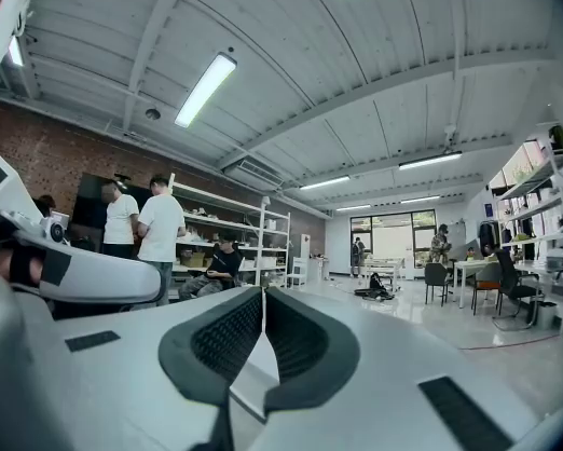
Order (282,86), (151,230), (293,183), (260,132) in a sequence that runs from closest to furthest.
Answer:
(151,230) → (282,86) → (260,132) → (293,183)

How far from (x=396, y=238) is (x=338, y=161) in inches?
155.34

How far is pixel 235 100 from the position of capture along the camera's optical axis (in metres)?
1.817

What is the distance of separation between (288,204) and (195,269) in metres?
3.815

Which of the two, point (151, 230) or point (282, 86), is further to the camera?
point (282, 86)

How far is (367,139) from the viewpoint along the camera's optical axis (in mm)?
2523

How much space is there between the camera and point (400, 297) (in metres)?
3.300

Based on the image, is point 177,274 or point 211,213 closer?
point 177,274

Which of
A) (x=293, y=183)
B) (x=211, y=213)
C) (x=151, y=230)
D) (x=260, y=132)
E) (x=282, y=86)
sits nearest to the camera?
(x=151, y=230)

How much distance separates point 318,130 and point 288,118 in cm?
56.9

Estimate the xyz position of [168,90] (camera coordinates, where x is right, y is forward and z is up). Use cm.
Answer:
(-151.0, 146.4, 181.5)

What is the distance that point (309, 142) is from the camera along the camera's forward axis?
2.776 metres

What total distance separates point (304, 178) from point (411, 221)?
4.226m

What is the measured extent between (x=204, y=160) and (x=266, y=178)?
5.159ft

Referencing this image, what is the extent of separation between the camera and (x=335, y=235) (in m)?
6.389

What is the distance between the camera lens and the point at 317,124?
2289mm

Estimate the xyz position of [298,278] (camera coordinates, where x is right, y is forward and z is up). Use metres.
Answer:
(0.476, 4.541, -1.502)

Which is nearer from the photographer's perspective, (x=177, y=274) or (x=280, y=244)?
(x=177, y=274)

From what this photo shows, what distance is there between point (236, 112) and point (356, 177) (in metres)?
3.352

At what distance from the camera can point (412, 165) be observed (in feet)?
8.125

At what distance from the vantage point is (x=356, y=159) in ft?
10.379

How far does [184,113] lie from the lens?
1.506 meters

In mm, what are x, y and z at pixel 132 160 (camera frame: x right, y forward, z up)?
(-2614, 2052, 1094)
